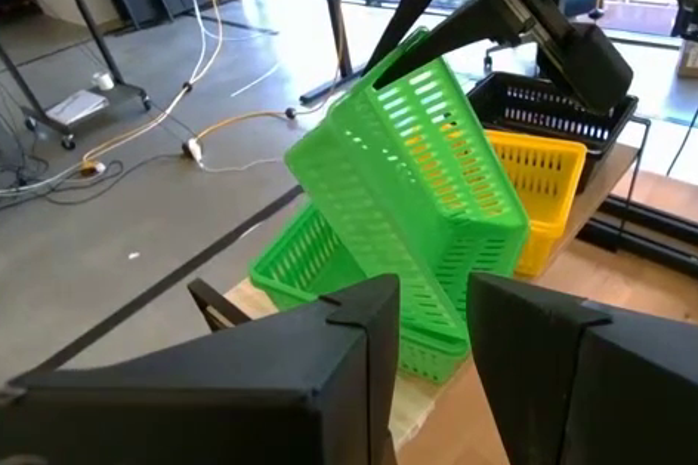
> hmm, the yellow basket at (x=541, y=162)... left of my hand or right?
Right
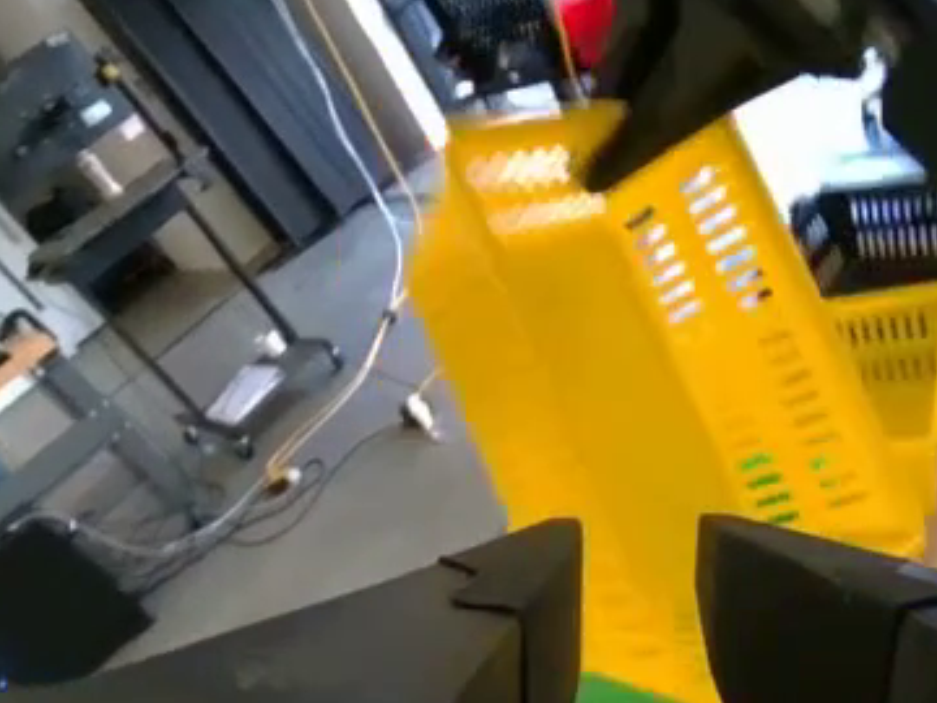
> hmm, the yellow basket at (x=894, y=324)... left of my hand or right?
Right
